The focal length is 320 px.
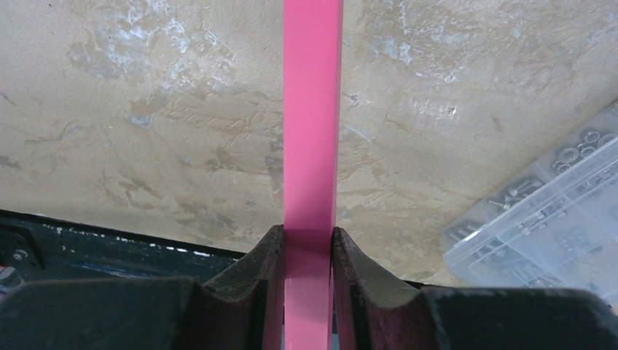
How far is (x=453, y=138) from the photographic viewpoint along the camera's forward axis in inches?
9.31

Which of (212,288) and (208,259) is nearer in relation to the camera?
(212,288)

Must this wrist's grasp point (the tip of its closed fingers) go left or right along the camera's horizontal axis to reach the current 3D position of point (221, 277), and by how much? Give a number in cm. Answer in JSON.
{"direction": "left", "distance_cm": 2.3}

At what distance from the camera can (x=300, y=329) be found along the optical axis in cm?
14.4

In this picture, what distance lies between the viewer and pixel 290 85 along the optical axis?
0.366 feet

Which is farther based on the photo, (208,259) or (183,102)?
(208,259)

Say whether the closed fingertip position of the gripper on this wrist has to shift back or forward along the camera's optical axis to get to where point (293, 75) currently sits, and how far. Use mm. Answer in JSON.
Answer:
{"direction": "back", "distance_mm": 38}

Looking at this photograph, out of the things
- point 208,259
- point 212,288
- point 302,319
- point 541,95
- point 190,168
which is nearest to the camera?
point 212,288

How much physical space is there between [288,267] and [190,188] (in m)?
0.196

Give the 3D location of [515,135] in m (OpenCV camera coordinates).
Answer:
(0.147, -0.032, 0.230)

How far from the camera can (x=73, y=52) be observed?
0.229 meters

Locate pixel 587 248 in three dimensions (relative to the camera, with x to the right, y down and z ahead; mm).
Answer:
(208, 53, 238)

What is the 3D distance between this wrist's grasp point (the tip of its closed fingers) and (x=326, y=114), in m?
0.061

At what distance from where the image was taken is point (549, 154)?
0.235m

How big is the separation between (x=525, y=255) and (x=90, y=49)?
14.44 inches

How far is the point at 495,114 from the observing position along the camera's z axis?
22.2 centimetres

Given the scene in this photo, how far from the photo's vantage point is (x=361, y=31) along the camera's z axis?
0.658 feet

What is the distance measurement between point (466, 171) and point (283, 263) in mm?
193

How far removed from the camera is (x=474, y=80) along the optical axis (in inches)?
8.29

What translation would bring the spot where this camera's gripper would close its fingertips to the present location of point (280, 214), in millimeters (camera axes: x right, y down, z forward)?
(-31, 8, 154)

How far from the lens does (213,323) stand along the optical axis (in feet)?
0.150

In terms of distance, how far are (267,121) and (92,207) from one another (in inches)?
8.71

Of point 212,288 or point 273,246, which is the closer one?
point 212,288

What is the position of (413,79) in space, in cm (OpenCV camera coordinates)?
(6.7, -6.8, 21.5)

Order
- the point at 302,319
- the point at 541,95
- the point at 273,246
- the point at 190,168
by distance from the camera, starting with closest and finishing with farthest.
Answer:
the point at 273,246 → the point at 302,319 → the point at 541,95 → the point at 190,168

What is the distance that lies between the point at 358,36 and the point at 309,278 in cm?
15.3

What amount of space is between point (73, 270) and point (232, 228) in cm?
24.1
